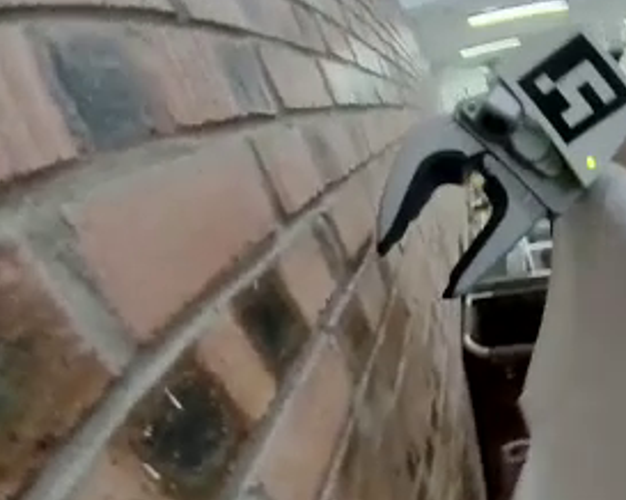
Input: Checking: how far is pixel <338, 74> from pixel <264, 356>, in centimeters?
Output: 34.0 centimeters.
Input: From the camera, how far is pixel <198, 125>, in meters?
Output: 0.160 meters.
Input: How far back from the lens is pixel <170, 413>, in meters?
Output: 0.101 meters.
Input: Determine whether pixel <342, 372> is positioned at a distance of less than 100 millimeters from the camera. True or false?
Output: False.
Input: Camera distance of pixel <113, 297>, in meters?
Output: 0.099 meters.
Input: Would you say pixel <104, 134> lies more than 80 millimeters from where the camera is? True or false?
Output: True.
